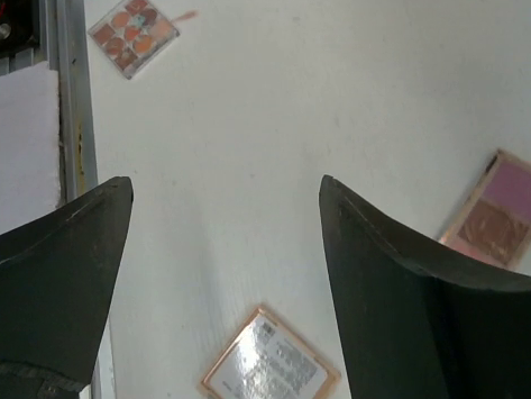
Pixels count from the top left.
### Give the distance from the end effector fingertips to the grey-topped palette seen at 268,366.
195 mm

### Give the distance from the end effector fingertips to the pink-brown palette seen at 502,207.
229 mm

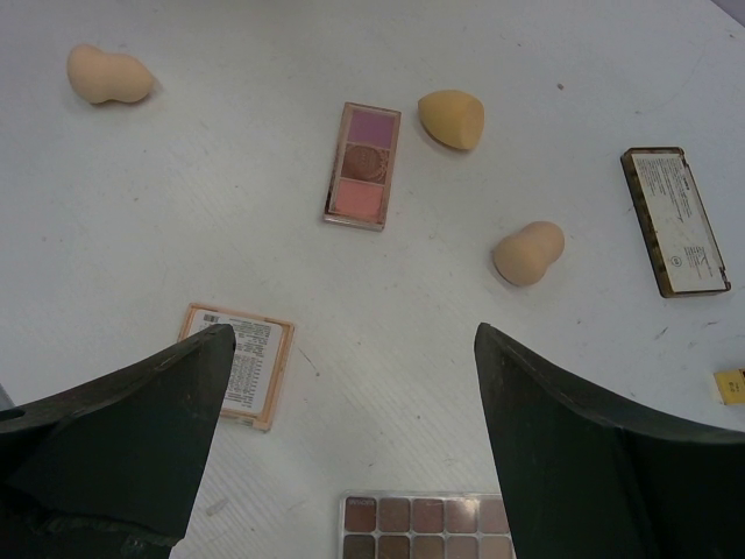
### Give the distance from the end effector fingertips to the brown-shade palette seen at 425,526.
186 mm

### Give the distance from the end effector fingertips to the dark case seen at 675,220.
333 mm

